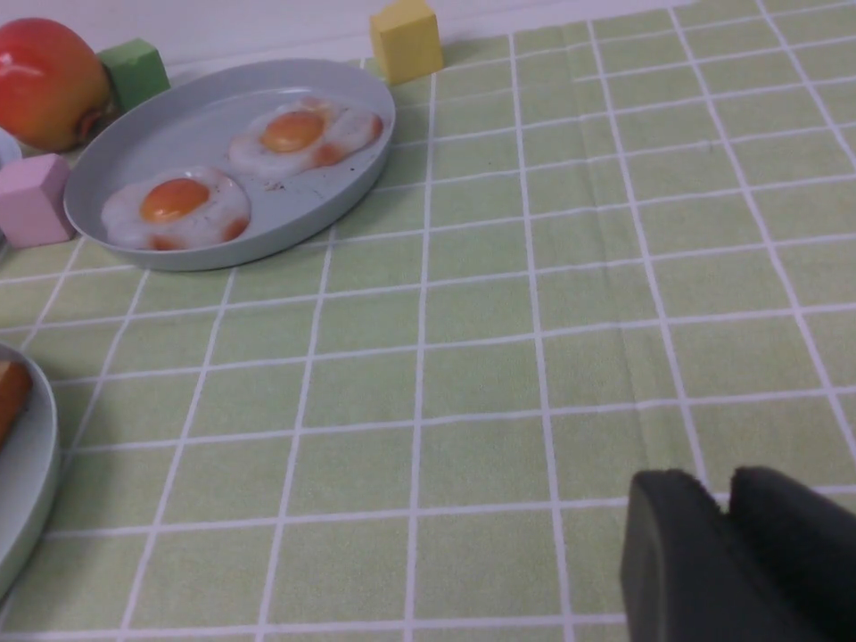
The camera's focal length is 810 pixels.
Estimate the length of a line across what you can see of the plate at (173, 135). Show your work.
Real size: about 18.4 cm
Edges: (70, 221), (395, 112)
Size in the image = sqrt((395 - 70)^2 + (221 - 112)^2) = 343 px
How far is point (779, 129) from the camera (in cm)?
38.8
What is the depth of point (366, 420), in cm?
31.2
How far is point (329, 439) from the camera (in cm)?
30.9
